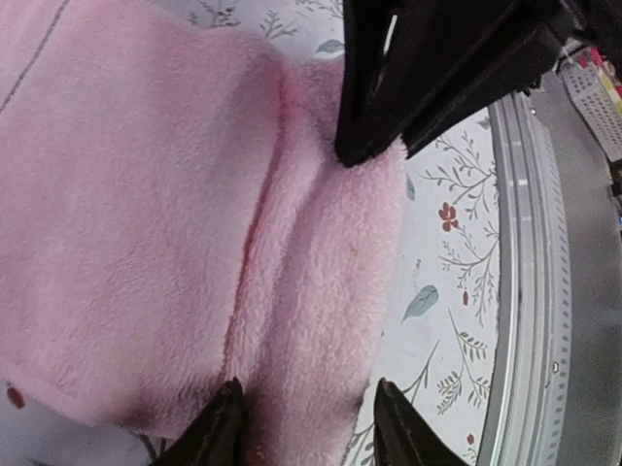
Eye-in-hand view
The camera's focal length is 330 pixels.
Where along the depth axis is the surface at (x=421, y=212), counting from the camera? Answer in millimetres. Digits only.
175

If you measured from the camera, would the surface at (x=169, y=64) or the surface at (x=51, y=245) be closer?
surface at (x=51, y=245)

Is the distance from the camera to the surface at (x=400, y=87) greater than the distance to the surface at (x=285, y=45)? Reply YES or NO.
NO.

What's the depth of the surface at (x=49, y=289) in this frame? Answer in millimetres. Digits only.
87

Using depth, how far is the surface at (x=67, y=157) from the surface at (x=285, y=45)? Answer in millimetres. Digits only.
125

